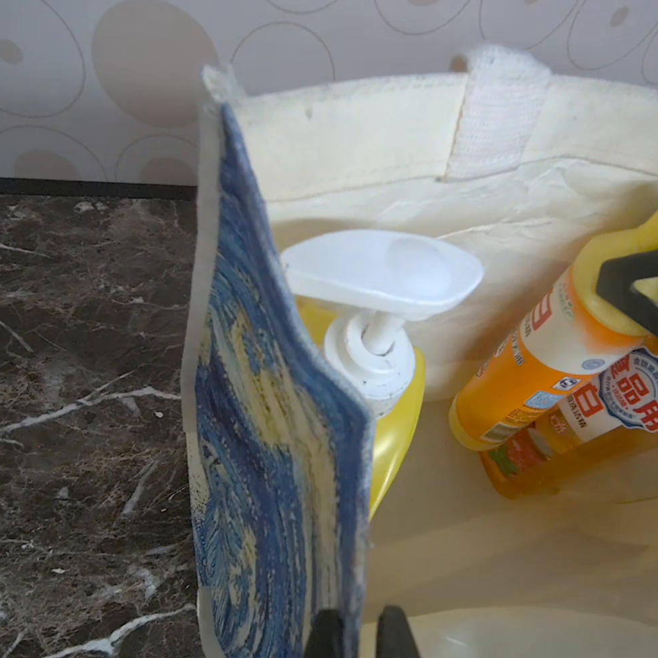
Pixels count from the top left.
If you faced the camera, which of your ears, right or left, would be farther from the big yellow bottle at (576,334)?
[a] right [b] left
[a] right
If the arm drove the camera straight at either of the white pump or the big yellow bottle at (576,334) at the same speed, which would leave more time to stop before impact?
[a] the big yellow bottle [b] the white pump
[a] the big yellow bottle
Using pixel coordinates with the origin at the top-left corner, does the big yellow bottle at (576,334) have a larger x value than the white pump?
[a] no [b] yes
[b] yes
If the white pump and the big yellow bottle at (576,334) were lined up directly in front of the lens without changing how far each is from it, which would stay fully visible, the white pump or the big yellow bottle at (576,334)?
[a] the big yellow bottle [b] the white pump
[b] the white pump
